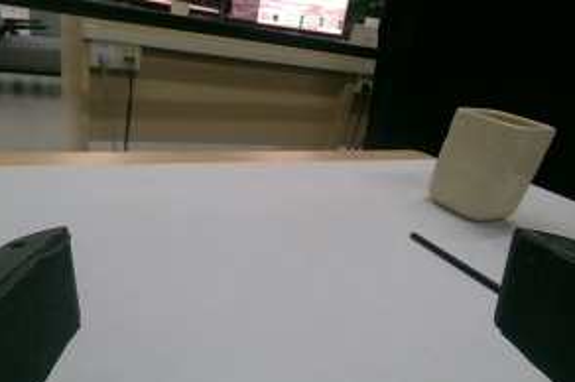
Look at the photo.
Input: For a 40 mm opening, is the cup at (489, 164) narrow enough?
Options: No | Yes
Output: No
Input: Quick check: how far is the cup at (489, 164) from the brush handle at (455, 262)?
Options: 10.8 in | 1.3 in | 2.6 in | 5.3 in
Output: 5.3 in
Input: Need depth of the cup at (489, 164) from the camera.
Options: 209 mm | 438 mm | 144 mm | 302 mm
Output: 438 mm
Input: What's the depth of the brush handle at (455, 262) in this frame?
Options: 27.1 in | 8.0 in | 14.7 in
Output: 14.7 in
